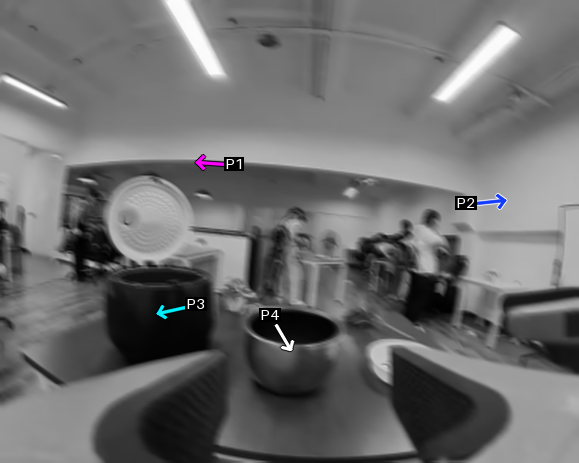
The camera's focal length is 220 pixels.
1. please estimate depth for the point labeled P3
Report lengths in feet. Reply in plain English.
Along the camera's viewing axis, the point labeled P3 is 1.4 ft out.
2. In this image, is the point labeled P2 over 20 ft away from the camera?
No.
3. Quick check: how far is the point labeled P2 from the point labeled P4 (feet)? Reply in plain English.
The distance separating the point labeled P2 and the point labeled P4 is roughly 12.0 ft.
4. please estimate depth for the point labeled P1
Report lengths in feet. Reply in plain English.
As far as I can tell, the point labeled P1 is 11.3 ft from the camera.
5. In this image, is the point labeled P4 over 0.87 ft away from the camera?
Yes.
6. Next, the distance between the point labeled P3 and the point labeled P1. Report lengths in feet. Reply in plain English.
The distance separating the point labeled P3 and the point labeled P1 is roughly 11.6 ft.
